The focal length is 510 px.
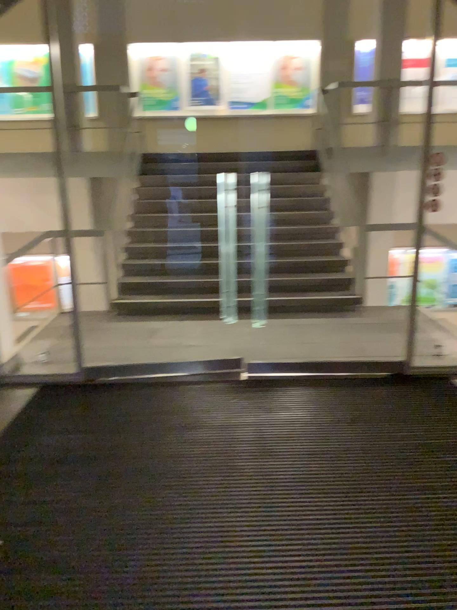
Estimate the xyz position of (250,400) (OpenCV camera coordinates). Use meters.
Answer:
(0.16, 0.72, 3.59)

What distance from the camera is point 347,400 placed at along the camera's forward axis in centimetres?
354

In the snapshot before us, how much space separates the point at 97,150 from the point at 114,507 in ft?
7.91

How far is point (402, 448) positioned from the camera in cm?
290

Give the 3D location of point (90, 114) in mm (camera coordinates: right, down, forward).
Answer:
(-954, -1278, 3520)

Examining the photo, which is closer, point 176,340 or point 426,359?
point 426,359

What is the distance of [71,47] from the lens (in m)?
3.35

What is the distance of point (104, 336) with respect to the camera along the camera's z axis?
4.86 metres

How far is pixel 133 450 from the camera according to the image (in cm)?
293

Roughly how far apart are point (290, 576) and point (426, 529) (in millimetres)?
689

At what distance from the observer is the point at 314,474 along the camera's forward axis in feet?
8.78

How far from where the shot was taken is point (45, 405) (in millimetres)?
3516

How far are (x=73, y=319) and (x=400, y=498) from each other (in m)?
2.72

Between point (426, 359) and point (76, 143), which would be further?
point (426, 359)

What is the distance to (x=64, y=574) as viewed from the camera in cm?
203

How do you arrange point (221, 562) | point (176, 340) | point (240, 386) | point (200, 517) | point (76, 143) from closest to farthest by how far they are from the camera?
1. point (221, 562)
2. point (200, 517)
3. point (76, 143)
4. point (240, 386)
5. point (176, 340)

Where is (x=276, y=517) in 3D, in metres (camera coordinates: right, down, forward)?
(0.23, 1.02, 2.35)

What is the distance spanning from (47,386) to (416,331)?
3.24 meters

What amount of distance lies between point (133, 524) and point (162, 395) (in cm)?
141

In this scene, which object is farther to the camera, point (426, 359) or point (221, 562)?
point (426, 359)

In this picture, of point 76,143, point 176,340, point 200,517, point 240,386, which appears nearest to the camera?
point 200,517

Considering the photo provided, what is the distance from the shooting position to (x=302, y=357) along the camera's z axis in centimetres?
423

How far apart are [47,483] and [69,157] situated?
2.15 meters
